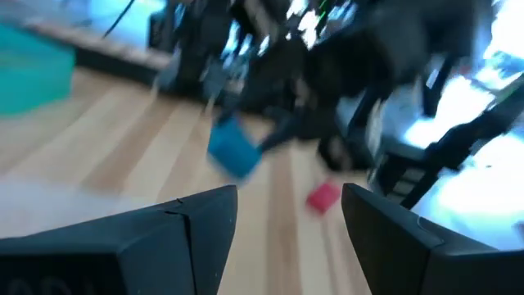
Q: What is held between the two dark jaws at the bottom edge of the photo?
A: Nothing; they are open and empty.
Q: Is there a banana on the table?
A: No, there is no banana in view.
Q: Which has the lower depth value, the red block @ 322,197 or the blue block @ 235,147? Answer in JSON.
A: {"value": "blue block"}
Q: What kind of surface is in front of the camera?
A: It is a light wooden tabletop with visible strips of lighter and darker wood.
Q: Looking at the red block @ 322,197, how wide is it? (in cm) Roughly is fine. Answer in JSON.
A: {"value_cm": 3}
Q: What is the Euclidean distance between the red block @ 322,197 and the blue block @ 235,147? (in cm) Roughly is fine. Answer in JSON.
A: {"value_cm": 26}
